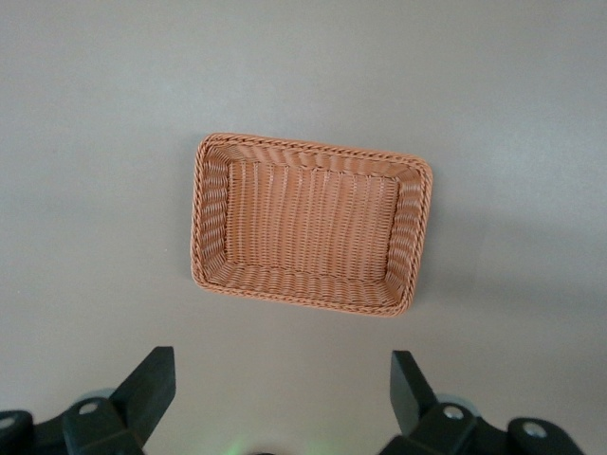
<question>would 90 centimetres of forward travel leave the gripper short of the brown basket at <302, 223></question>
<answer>No.</answer>
